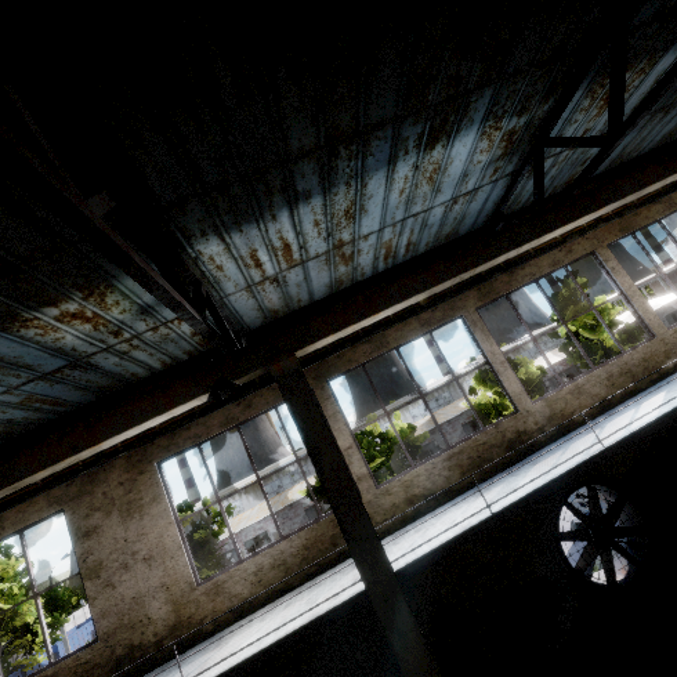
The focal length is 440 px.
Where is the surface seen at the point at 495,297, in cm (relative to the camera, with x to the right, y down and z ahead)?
(397, -106, 1094)

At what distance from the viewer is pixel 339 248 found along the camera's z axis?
880 cm

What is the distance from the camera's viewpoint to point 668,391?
9136mm

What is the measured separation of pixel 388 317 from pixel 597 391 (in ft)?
17.2

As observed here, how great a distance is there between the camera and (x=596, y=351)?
26.7 meters

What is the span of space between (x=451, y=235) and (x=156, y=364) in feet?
25.2

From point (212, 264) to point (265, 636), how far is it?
18.8 feet

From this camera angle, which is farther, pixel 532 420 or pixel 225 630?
pixel 532 420

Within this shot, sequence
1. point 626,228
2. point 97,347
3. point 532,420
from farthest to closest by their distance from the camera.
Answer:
point 626,228
point 532,420
point 97,347

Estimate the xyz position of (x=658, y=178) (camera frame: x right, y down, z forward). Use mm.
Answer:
(6378, -3189, 8276)

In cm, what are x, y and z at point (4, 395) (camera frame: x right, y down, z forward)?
(-594, 98, 831)

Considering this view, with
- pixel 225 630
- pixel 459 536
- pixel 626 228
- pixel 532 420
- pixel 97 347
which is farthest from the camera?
pixel 626 228

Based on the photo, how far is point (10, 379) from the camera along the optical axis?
25.7 feet

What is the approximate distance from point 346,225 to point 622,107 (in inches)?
189

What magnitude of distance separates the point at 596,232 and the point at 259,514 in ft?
91.9

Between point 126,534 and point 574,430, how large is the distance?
1000cm

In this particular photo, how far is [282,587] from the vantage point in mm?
9523

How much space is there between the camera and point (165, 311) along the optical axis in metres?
8.04

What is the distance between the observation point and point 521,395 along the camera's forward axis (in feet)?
34.0

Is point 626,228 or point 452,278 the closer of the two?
point 452,278

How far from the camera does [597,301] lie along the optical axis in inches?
1102

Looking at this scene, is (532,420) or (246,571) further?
(532,420)

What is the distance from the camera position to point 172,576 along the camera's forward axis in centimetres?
960
